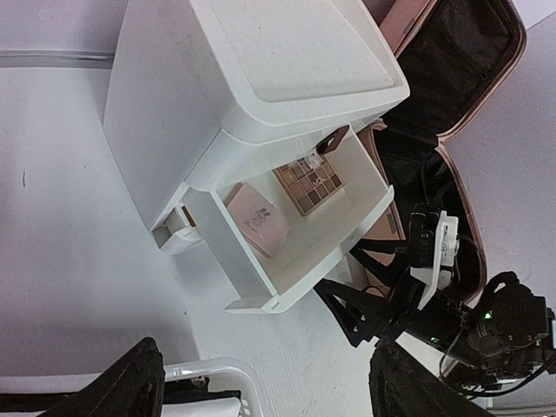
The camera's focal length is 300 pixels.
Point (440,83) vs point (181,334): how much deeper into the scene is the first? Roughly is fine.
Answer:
8 in
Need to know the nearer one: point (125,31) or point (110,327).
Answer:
point (125,31)
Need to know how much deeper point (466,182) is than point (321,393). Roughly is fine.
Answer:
14 in
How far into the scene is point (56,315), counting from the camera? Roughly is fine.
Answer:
10 in
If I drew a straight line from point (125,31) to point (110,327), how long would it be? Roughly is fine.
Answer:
12 in
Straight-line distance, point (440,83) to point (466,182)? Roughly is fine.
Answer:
14 in
